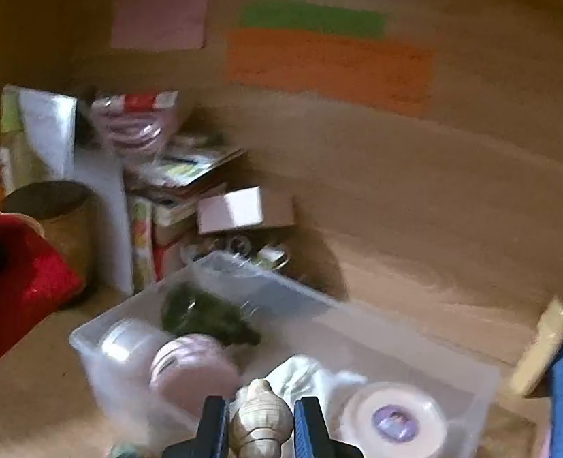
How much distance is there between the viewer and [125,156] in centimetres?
39.3

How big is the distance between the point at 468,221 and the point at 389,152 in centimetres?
9.7

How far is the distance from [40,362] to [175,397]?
15.9cm

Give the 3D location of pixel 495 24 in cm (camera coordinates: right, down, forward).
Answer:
(18.0, -18.2, 29.5)

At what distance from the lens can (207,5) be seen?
1.339 feet

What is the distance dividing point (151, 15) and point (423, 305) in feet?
1.466

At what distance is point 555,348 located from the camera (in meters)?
0.304

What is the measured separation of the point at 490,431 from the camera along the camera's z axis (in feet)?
0.979

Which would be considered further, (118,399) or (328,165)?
(328,165)

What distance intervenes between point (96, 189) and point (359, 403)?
316 mm

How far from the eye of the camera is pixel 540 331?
1.052 ft

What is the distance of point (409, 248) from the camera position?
1.320 feet

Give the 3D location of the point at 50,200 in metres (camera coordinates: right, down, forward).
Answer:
(-0.218, -0.036, 0.361)

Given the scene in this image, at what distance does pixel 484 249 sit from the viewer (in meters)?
0.366

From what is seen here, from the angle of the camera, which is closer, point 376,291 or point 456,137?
point 456,137

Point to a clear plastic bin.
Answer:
[460,399]

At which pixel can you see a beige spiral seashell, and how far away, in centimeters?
[259,434], 10.7 centimeters

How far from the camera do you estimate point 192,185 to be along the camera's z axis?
15.54 inches

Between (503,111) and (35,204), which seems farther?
(35,204)
